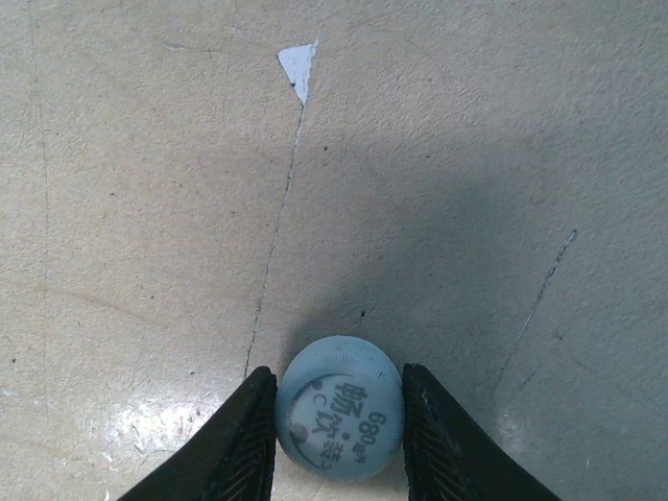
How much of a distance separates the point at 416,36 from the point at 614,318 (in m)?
0.079

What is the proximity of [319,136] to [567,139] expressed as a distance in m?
0.057

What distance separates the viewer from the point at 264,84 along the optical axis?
0.100m

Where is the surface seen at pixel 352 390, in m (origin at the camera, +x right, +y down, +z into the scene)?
(0.004, 0.031, 0.088)

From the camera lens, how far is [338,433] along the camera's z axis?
0.088 metres

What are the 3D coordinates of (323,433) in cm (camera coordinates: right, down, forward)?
(-0.2, 4.0, 8.8)

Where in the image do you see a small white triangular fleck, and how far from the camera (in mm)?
(297, 60), 98 mm

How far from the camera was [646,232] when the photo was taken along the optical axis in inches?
3.56

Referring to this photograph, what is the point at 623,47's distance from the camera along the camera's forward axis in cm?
8.9

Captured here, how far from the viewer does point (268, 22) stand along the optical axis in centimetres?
9.9

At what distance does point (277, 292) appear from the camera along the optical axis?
0.102 meters

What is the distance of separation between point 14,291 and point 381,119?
109 millimetres

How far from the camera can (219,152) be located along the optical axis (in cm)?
10.2

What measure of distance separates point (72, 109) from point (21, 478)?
0.339ft

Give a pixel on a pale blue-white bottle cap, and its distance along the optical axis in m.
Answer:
[340,408], 0.088 m

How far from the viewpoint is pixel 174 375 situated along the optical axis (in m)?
0.107
